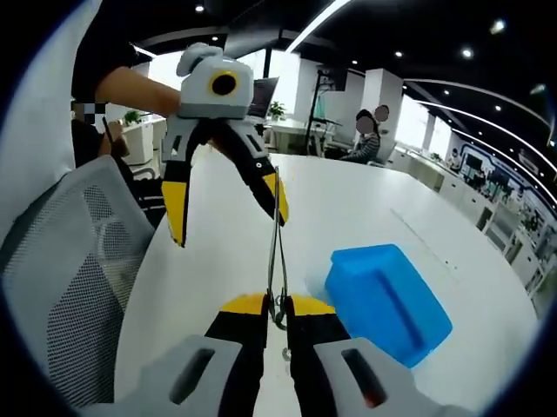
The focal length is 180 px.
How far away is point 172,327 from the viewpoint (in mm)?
146

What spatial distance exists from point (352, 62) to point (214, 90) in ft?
15.699

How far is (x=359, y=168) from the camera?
786 millimetres

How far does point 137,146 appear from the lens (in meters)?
2.291

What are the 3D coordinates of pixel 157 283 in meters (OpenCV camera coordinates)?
(-0.158, 0.093, 0.188)

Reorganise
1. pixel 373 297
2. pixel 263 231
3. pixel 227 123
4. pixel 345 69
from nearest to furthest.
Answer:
1. pixel 227 123
2. pixel 373 297
3. pixel 263 231
4. pixel 345 69

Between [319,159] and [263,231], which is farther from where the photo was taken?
[319,159]

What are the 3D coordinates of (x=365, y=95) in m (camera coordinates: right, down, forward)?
(2.083, -2.855, 3.458)

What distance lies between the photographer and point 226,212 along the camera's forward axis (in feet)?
1.143

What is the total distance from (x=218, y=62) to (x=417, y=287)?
344 mm

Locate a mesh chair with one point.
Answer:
(70, 278)

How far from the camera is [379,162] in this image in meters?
2.062

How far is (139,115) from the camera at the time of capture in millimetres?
2504

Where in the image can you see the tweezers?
(276, 253)

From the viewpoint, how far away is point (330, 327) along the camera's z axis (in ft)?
0.224

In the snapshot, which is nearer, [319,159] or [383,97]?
[319,159]

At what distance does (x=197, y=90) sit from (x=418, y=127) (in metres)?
6.318

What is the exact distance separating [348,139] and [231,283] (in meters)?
4.437

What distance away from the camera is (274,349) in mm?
150
